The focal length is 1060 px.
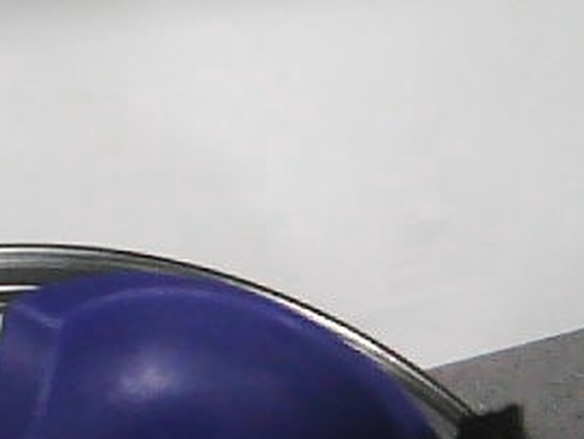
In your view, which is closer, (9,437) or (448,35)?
(9,437)

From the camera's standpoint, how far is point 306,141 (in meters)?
0.468

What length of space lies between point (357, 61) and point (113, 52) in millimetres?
112

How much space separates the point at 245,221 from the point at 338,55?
8.5 centimetres

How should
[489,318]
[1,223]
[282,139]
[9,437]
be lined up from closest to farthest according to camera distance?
1. [9,437]
2. [1,223]
3. [282,139]
4. [489,318]

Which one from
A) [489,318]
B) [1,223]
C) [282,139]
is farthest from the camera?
[489,318]

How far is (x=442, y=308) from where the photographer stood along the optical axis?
571mm

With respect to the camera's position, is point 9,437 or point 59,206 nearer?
point 9,437

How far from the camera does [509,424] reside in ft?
0.371

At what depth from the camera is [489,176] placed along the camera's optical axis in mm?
534

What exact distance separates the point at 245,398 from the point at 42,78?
0.295 metres

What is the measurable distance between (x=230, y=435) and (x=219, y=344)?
0.010 m

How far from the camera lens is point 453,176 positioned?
0.522m

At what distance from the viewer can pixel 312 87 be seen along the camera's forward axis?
0.454m

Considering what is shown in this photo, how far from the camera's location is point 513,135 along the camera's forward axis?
52.6cm

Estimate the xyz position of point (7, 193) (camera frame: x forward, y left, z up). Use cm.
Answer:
(41.0, 11.1, 1.0)

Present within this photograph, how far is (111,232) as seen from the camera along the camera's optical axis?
1.456 ft

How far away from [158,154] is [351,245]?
12.1cm

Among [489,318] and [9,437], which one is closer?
[9,437]

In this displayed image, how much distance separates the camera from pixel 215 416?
0.387ft

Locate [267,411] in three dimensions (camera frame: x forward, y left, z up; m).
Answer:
(0.119, 0.003, -0.021)

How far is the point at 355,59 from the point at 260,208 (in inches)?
3.07

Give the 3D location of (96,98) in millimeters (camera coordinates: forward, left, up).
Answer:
(407, 76, 47)
